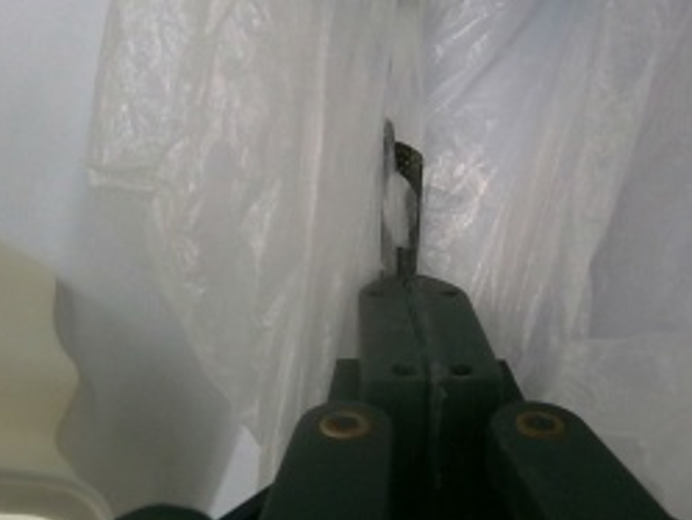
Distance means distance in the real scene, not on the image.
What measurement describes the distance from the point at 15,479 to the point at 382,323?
56mm

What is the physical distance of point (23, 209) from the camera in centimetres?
13.4

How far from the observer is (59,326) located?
0.412 feet

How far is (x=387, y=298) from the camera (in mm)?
98

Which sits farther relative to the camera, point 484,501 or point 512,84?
point 512,84

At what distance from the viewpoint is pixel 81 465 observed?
11.9cm

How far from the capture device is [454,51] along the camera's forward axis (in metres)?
0.110

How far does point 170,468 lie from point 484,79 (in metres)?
0.094

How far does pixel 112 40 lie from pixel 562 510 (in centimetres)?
12.3

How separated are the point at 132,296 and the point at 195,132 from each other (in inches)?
1.33

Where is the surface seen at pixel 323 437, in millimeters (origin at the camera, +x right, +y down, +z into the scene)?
(-3, 21, 69)

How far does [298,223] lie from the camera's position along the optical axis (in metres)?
0.110

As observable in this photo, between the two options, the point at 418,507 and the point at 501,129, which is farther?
the point at 501,129

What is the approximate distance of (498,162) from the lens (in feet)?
0.356

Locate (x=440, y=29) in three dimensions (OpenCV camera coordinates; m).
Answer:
(0.017, -0.042, 0.111)

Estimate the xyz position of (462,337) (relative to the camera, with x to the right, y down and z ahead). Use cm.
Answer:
(1.7, 1.1, 8.6)

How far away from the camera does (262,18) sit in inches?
4.70

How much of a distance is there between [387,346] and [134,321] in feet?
0.188

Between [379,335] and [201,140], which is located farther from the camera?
[201,140]

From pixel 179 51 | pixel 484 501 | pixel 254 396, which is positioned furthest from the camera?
pixel 179 51

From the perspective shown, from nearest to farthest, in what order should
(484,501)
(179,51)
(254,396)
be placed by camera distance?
(484,501), (254,396), (179,51)

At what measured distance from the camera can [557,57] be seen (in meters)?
0.110
